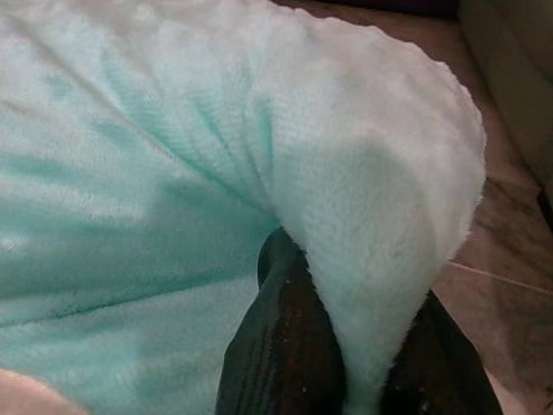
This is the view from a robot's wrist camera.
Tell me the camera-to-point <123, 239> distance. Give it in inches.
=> about 4 inches
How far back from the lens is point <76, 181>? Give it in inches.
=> about 4 inches
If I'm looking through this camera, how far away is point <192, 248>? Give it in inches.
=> about 4 inches
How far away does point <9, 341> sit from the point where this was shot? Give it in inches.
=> about 4 inches
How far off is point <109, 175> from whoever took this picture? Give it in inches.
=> about 4 inches
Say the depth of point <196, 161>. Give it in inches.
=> about 4 inches
